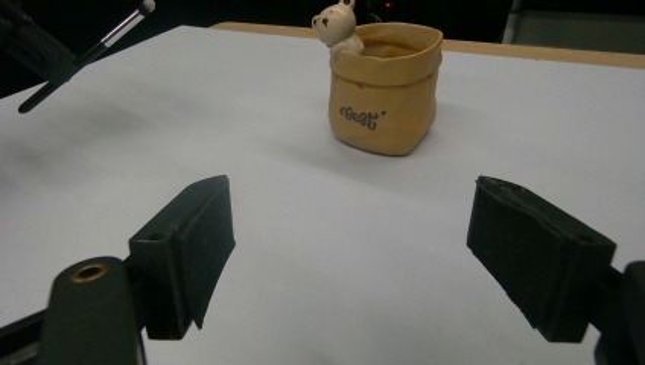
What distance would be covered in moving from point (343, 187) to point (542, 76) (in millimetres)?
240

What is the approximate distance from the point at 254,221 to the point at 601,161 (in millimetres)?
236

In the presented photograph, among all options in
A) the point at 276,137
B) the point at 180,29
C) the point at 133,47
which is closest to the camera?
the point at 276,137

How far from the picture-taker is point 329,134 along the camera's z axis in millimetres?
285

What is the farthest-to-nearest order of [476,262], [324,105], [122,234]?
[324,105]
[122,234]
[476,262]

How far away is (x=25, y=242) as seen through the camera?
0.231 meters

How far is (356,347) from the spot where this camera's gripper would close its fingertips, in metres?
0.079

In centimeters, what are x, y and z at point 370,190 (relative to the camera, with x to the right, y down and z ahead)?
(3.3, 0.6, 22.7)

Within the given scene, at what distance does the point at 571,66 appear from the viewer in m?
0.327

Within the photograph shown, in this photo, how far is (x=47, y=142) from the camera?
340 millimetres

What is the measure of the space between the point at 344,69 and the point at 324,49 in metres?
0.243

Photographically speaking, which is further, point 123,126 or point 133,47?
point 133,47

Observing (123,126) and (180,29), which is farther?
(180,29)

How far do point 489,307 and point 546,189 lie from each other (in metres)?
0.098

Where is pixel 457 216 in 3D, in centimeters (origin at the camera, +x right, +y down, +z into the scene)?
(8.2, 2.1, 20.1)

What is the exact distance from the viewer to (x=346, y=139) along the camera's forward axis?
0.261 meters

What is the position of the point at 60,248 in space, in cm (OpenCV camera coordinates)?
(-17.7, 4.5, 22.1)

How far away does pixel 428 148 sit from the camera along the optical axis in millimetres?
255

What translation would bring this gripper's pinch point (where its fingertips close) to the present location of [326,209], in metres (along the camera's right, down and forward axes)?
(-0.006, 0.011, 0.106)

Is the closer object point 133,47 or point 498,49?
point 498,49

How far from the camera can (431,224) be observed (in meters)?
0.198

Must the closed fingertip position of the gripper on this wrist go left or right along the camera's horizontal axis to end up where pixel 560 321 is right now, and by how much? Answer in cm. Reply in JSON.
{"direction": "right", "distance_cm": 4.1}

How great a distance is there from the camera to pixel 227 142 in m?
0.297

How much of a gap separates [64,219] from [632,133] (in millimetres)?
423

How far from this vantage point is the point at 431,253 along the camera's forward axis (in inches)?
7.22

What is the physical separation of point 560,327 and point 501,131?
0.728ft

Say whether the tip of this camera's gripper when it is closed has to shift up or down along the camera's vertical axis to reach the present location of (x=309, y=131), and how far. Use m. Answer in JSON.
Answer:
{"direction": "up", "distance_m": 0.051}
